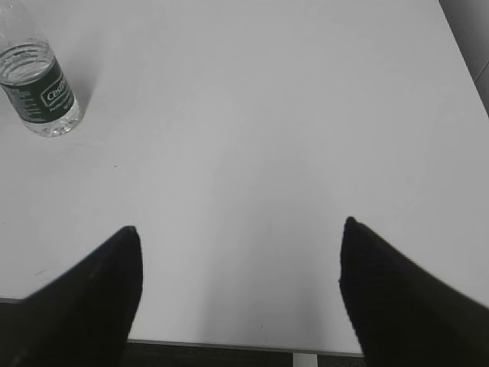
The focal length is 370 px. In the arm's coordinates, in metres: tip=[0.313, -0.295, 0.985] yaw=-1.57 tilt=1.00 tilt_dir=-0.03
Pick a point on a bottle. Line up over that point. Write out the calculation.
Bottle: at (38, 85)
Going straight down, the gripper lands at: (225, 346)
Gap right in the picture ≈ -0.176 m
Gap up in the picture ≈ 0.215 m
Picture right, in the arm's axes = (cos(yaw), sin(yaw)) = (cos(-1.57), sin(-1.57)) = (0.001, -1.000)
Picture up, in the arm's axes = (-sin(yaw), cos(yaw)) = (1.000, 0.001)
Move = gap right × picture right + gap up × picture up = -0.176 × (0.001, -1.000) + 0.215 × (1.000, 0.001) = (0.215, 0.176) m
Goal = tip + move = (0.313, -0.295) + (0.215, 0.176) = (0.528, -0.119) m
Distance to move = √(0.215² + 0.176²) = 0.278 m
Already lined up (within 0.02 m)? 0.278 ≥ 0.02, so no
